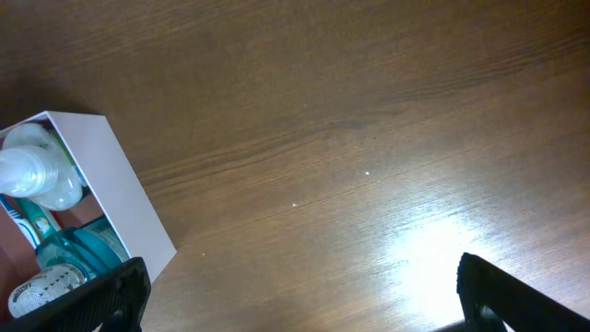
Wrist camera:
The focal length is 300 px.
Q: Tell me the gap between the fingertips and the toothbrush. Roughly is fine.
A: 39 centimetres
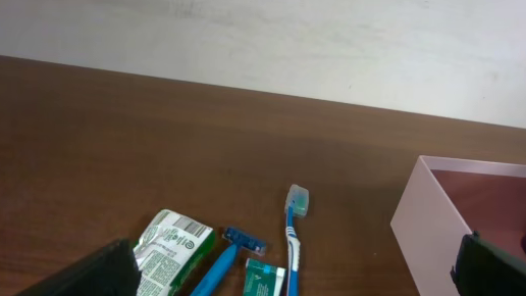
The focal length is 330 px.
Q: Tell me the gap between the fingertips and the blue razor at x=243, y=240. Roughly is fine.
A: 22 centimetres
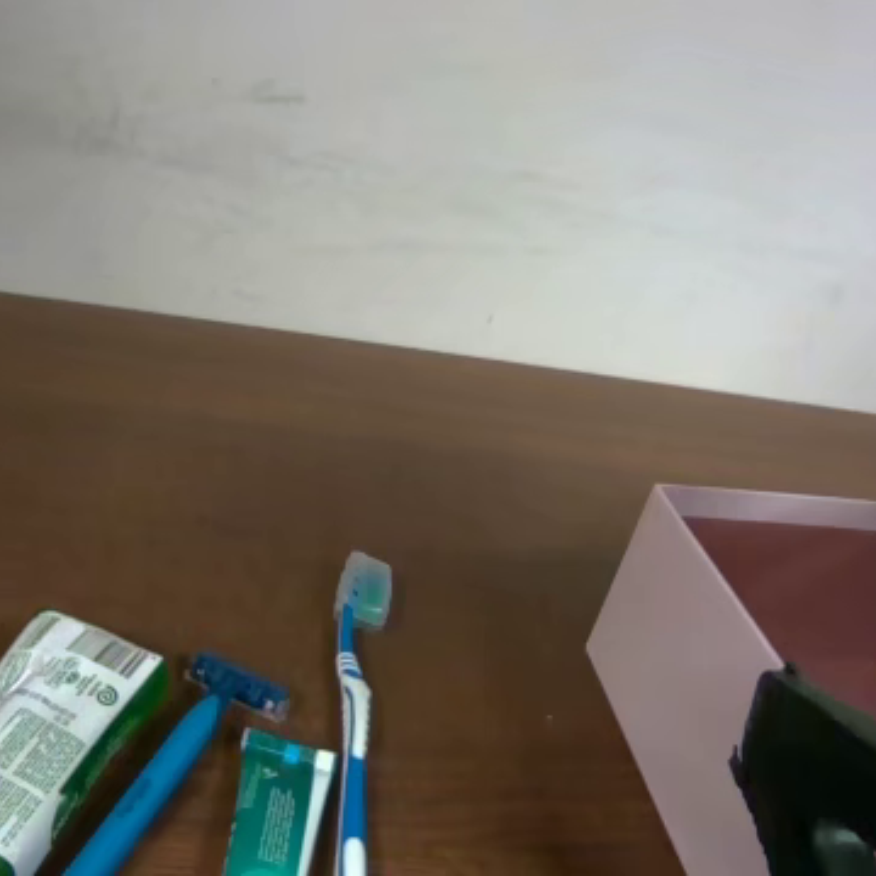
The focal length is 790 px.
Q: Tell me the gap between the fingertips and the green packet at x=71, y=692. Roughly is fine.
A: 19 centimetres
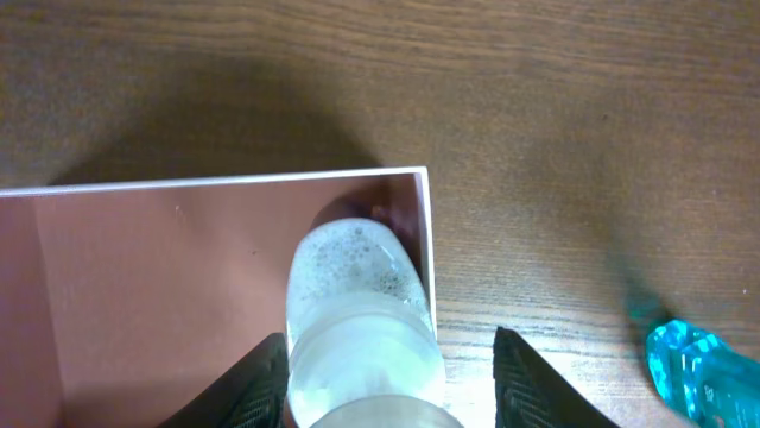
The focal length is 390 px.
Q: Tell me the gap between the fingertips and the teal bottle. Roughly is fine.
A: 22 centimetres
